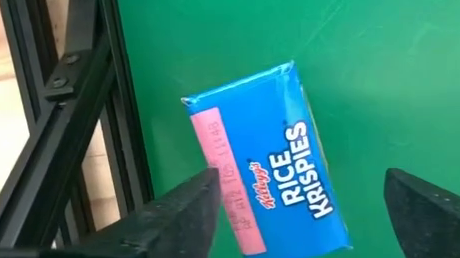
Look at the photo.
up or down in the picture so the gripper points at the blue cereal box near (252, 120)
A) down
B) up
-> B) up
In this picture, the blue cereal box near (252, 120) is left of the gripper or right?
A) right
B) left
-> B) left
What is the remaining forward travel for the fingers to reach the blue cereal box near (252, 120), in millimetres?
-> 9 millimetres
